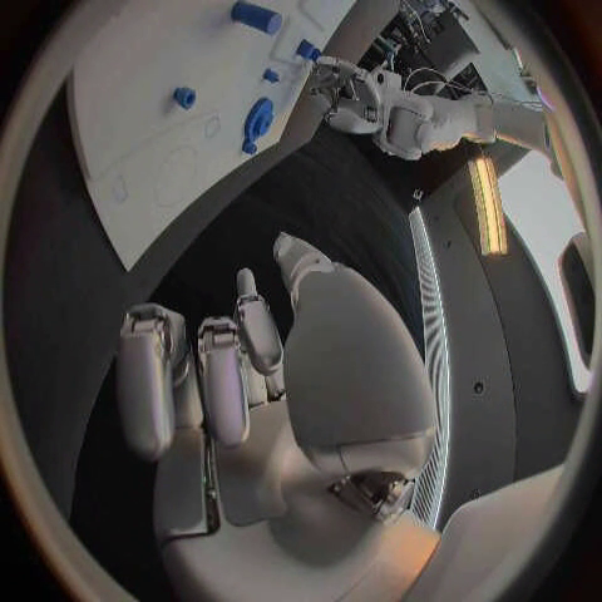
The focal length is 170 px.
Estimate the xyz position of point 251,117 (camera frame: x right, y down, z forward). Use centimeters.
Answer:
(-6.7, -21.2, 18.5)

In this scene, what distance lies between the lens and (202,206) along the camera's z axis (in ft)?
0.860

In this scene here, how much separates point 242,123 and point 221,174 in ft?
0.254

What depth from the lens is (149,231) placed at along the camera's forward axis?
0.148m

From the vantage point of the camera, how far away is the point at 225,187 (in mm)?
297

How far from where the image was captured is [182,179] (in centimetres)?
15.6

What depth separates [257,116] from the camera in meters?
0.189

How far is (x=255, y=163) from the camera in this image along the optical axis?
0.345 meters

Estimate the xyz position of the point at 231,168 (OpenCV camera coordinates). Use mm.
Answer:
(-116, -184, 249)

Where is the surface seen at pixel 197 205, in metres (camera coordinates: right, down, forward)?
(-0.174, -0.132, 0.247)

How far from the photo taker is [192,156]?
5.78 inches

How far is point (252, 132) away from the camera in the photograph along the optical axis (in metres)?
0.210

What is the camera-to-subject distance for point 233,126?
6.90 inches
